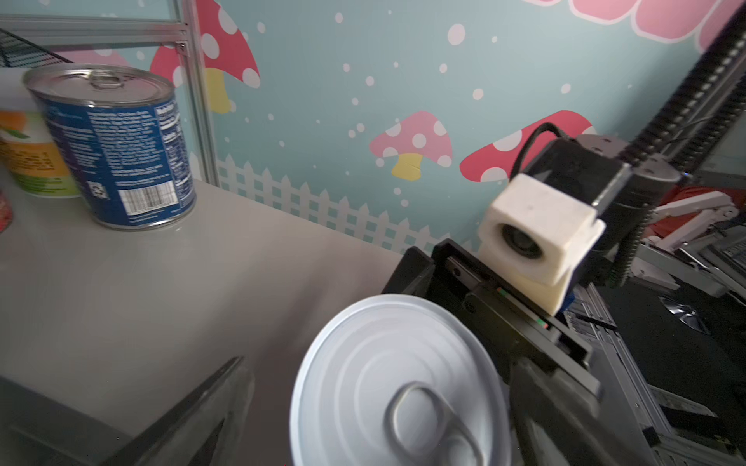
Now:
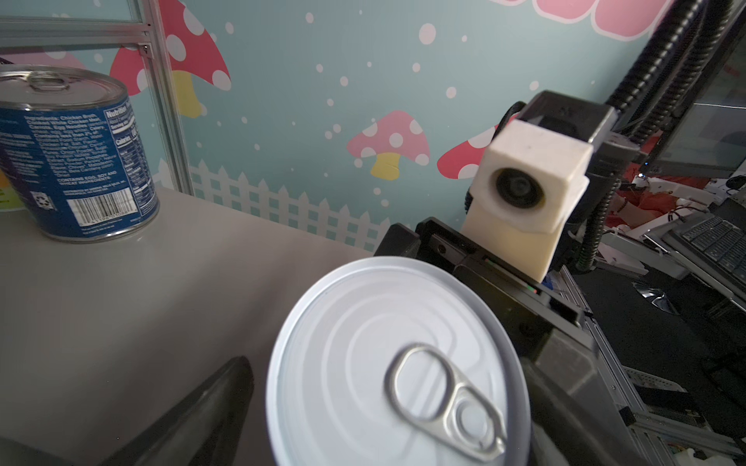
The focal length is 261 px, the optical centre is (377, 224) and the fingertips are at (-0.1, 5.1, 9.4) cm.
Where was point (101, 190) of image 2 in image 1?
[149, 182]
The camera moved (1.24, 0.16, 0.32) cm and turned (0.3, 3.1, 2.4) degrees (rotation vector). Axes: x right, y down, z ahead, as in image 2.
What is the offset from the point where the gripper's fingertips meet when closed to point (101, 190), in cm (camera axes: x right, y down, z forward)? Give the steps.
In image 1: (149, 182)
Lens distortion: small
Without the rotation = (149, 182) rotated by (-0.3, -3.1, -2.4) degrees = (121, 192)
Parallax in x = 121 − 101 = 20 px
Pixels from centre = 121 − 377 = -256 px
Depth = (focal length × move right − pixels from centre × move ahead) / parallax = (261 × 1.24 − (-256) × 0.32) / 20 = (323.64 − (-81.92)) / 20 = 405.56 / 20 = 20.3 cm
Right of the camera = (x − centre x) × depth / focal length = (101 − 377) × 20.3 / 261 = -21.5 cm
Down from the camera = (y − centre y) × depth / focal length = (190 − 224) × 20.3 / 261 = -2.6 cm
Offset = (right, down, depth) − fingertips = (-21.5, -2.6, 20.3) − (-0.1, 5.1, 9.4) = (-21.4, -7.7, 10.9) cm
Between the fingers? no
